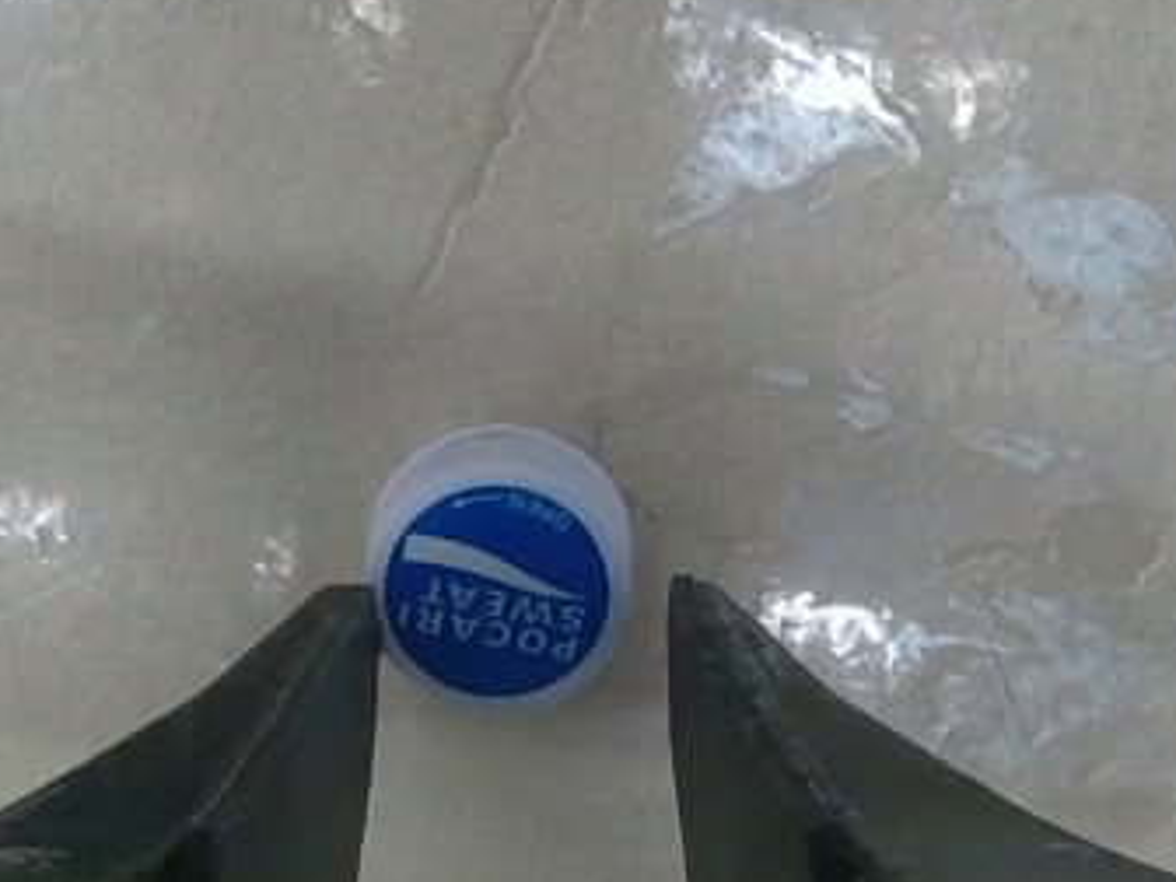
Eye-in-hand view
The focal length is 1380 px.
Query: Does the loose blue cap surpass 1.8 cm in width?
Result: Yes
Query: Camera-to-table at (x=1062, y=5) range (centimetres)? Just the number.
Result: 14.8
